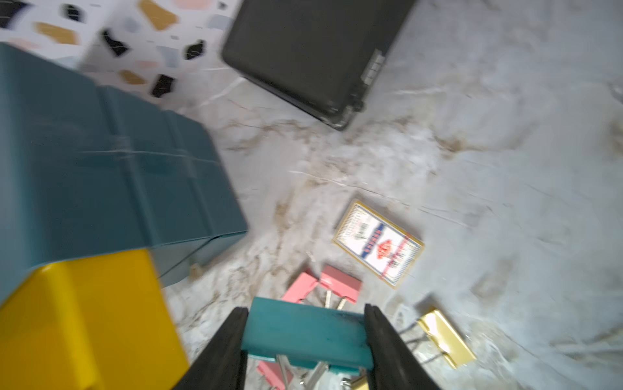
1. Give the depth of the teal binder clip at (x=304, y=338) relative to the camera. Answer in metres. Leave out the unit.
0.078
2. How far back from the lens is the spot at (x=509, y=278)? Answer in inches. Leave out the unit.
8.7
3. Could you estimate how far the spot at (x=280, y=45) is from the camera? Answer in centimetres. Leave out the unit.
26.6
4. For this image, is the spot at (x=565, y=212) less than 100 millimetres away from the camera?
no
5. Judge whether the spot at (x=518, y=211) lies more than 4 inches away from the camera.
yes
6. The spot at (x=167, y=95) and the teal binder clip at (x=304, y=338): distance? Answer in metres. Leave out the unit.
0.522
